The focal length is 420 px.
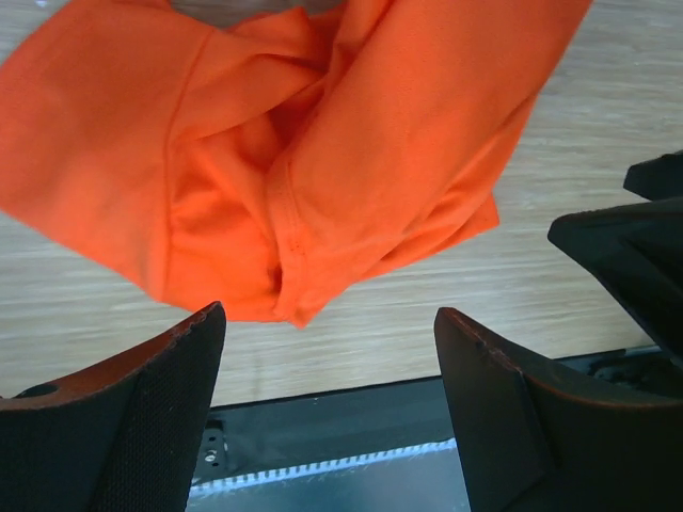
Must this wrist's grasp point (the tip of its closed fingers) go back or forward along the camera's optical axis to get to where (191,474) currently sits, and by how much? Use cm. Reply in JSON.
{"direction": "back", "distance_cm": 3.7}

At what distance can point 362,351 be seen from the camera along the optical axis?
1.215 feet

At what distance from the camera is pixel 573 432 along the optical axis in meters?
0.063

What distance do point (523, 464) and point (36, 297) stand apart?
0.970 ft

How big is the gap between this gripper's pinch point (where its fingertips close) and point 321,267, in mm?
97

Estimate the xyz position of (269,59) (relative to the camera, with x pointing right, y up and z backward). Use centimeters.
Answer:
(-3.3, 9.1, -19.1)

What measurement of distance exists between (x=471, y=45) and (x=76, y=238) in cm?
22.5

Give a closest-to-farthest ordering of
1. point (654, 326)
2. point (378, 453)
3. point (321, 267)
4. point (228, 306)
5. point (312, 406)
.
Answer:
point (654, 326), point (321, 267), point (228, 306), point (312, 406), point (378, 453)

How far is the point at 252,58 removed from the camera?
0.190m

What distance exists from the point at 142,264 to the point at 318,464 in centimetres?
31.6

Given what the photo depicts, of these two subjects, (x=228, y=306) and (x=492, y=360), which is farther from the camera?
(x=228, y=306)

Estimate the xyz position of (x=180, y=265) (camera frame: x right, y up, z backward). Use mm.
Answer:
(-94, -4, -242)

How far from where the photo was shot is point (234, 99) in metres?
0.193

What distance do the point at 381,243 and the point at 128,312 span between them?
18.4 centimetres

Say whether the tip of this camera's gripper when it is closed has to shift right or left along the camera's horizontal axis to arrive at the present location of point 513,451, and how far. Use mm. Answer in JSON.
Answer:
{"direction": "right", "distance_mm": 38}

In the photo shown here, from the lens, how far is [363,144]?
0.186 metres

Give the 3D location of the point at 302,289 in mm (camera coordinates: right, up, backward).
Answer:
(-24, -19, -255)

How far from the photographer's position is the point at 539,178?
31.2 centimetres

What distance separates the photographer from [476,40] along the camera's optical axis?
0.560 feet

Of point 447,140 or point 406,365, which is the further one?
point 406,365

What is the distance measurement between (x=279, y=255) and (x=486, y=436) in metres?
0.160

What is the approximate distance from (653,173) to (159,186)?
25.4 cm

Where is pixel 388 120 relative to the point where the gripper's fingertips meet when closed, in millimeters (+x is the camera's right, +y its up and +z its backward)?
(23, 78, -31)

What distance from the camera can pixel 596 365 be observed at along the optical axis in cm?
47.7

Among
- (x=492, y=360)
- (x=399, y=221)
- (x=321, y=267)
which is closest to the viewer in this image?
(x=492, y=360)

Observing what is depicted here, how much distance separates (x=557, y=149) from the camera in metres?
0.301

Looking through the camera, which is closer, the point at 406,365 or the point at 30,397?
the point at 30,397
